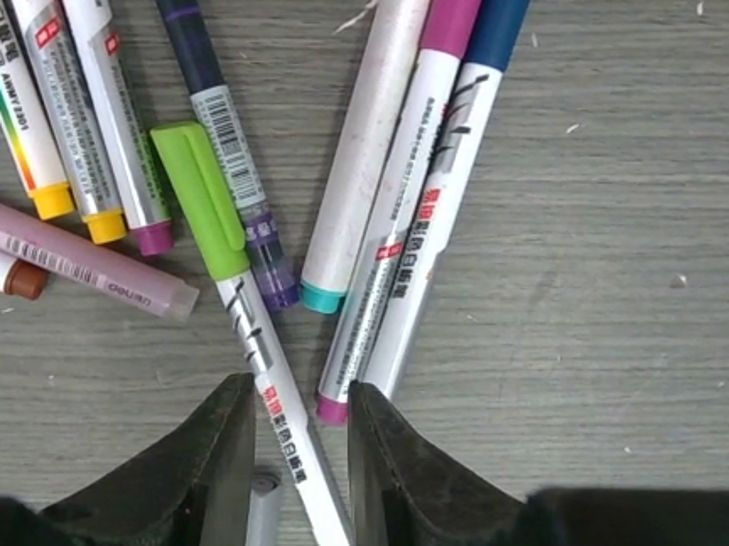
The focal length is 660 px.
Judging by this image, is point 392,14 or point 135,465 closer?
point 135,465

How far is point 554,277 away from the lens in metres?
0.189

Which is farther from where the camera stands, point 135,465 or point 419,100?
point 419,100

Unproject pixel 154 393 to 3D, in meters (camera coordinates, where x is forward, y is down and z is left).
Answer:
(0.182, 0.034, 0.060)

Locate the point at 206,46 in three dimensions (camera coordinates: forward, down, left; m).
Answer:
(0.161, -0.055, 0.039)

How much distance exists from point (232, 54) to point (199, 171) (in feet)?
0.103

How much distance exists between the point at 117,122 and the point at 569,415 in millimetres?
149

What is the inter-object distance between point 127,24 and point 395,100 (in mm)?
70

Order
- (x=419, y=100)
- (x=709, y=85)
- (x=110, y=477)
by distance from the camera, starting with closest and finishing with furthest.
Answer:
1. (x=110, y=477)
2. (x=419, y=100)
3. (x=709, y=85)

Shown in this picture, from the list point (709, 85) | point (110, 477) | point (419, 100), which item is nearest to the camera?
point (110, 477)

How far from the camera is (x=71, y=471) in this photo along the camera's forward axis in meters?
0.183

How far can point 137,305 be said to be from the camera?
16.8 centimetres

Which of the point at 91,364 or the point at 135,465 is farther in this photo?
the point at 91,364

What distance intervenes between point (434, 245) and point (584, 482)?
9.1 cm

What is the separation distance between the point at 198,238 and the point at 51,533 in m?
0.131

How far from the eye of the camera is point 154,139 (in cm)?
16.1

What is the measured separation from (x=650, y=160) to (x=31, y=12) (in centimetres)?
16.1

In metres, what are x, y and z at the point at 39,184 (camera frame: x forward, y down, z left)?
(0.159, -0.022, 0.081)

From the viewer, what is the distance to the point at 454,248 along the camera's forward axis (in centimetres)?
18.4

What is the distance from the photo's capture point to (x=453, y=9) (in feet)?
0.528

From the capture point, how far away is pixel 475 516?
0.239ft

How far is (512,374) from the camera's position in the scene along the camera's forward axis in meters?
0.193

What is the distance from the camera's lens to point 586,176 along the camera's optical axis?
185mm
